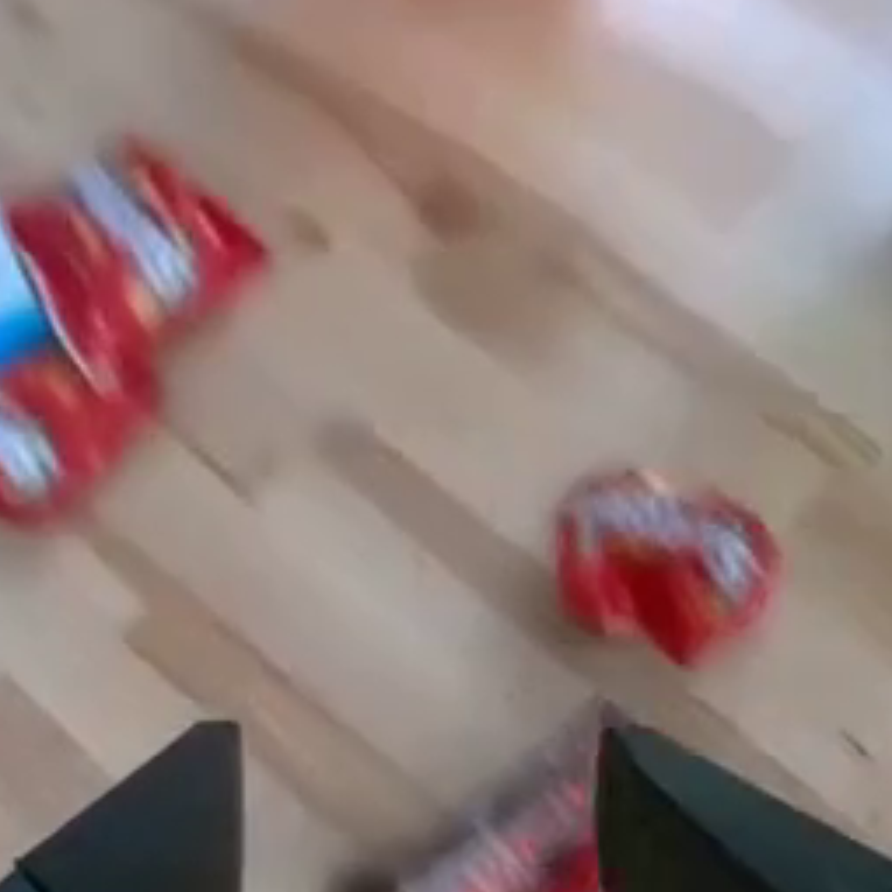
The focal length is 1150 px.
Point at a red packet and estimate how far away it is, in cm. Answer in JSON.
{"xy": [669, 554], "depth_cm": 32.1}
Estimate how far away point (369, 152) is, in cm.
39.2
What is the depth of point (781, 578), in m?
0.34
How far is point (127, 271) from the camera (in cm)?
36.3
